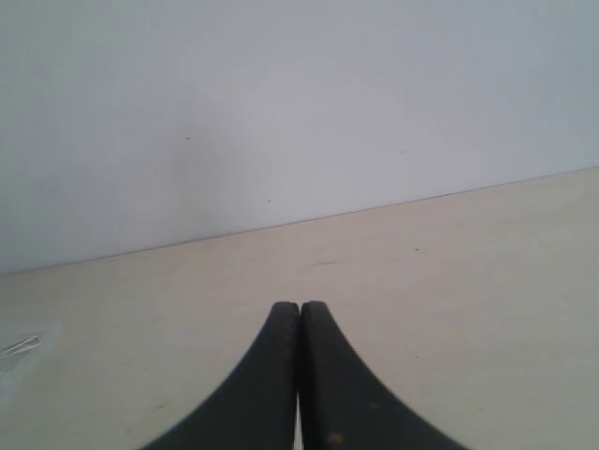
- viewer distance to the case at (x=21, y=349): 57.5 cm
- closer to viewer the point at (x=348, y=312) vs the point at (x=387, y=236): the point at (x=348, y=312)
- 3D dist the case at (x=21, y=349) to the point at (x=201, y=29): 46.5 cm
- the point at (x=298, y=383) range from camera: 10.1 cm
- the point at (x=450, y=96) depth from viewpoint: 63.2 cm
